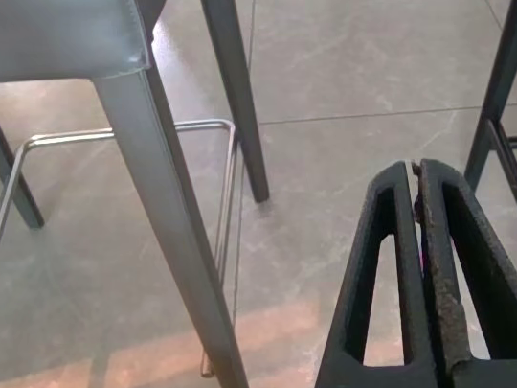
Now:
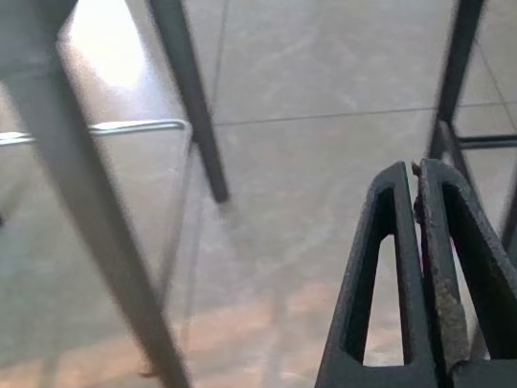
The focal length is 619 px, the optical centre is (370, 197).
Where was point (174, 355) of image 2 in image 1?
[236, 354]
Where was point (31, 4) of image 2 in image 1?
[131, 2]
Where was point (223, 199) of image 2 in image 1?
[263, 199]
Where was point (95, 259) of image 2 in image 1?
[171, 257]
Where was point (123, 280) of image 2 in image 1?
[197, 278]
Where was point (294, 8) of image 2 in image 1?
[322, 8]
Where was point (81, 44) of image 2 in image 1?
hidden
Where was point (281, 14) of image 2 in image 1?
[310, 14]
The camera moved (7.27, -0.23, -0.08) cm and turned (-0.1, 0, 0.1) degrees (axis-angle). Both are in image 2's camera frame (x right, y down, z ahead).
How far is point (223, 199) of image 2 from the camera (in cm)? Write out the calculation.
Same point in image 1: (263, 199)
Lens distortion: small
Corrected for the turn = (263, 199) rotated by (0.1, 0, -0.1) degrees = (263, 198)
Shift in x = 263 - 223 = 40 px
Pixels from centre = 263 - 370 = -107 px
Depth = (focal length * move right - pixels from centre * move ahead) / shift = (619 * 7.27 - (-107) * (-0.08)) / 40 = (4500.13 - 8.56) / 40 = 4491.57 / 40 = 112.3 cm
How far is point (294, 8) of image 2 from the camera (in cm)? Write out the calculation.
Same point in image 1: (322, 8)
Lens distortion: small
Corrected for the turn = (322, 8) rotated by (0.1, 0, -0.1) degrees = (322, 7)
Shift in x = 322 - 294 = 28 px
Pixels from centre = 322 - 370 = -48 px
Depth = (focal length * move right - pixels from centre * move ahead) / shift = (619 * 7.27 - (-48) * (-0.08)) / 28 = (4500.13 - 3.84) / 28 = 4496.29 / 28 = 160.6 cm
